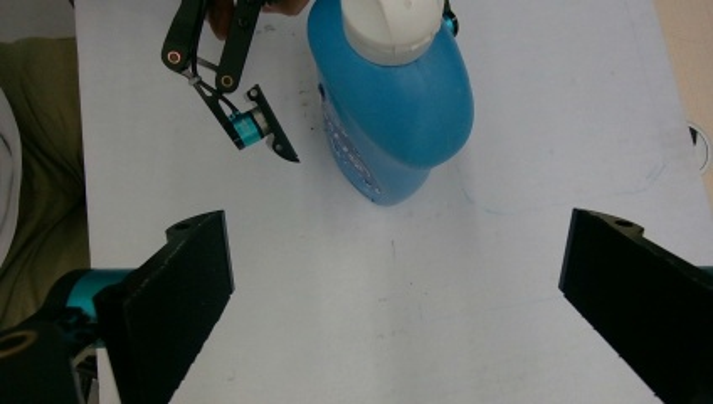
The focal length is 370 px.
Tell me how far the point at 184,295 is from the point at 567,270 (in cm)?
9.3

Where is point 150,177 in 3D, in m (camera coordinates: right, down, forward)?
(-0.165, -0.019, 0.293)

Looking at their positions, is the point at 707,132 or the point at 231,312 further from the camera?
the point at 707,132

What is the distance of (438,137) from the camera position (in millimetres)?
143

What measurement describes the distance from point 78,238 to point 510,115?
1.634ft

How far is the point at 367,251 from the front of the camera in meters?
0.288

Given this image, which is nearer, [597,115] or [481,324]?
[481,324]

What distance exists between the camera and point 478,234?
0.292 meters

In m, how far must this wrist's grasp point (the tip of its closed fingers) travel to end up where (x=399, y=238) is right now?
0.181

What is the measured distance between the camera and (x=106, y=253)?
28.4cm

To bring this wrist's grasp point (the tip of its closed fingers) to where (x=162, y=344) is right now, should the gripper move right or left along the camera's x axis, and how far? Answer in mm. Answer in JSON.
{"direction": "left", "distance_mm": 45}

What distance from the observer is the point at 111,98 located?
30.0cm

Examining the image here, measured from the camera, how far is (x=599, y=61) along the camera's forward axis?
0.313m

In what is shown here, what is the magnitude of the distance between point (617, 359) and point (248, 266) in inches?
11.65

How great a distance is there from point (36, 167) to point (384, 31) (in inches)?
19.35

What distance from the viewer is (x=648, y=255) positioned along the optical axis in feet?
0.231

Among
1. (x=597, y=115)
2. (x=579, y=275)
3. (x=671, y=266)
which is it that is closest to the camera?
(x=671, y=266)

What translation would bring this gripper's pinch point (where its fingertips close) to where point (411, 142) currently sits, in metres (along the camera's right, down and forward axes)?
(0.013, -0.030, 0.031)

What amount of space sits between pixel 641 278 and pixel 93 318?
0.332ft

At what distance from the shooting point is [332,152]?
0.941ft

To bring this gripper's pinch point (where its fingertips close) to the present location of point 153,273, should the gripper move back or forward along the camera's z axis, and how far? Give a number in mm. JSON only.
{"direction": "back", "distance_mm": 45}

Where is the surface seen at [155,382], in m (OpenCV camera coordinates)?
(-0.037, 0.033, 0.066)

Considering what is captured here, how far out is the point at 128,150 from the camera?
0.968 feet

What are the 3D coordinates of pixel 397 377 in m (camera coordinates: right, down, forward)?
(0.032, 0.133, 0.276)

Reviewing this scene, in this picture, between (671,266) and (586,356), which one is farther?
(586,356)

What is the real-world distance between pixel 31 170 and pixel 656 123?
638 millimetres

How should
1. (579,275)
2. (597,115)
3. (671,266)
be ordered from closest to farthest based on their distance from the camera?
(671,266) → (579,275) → (597,115)
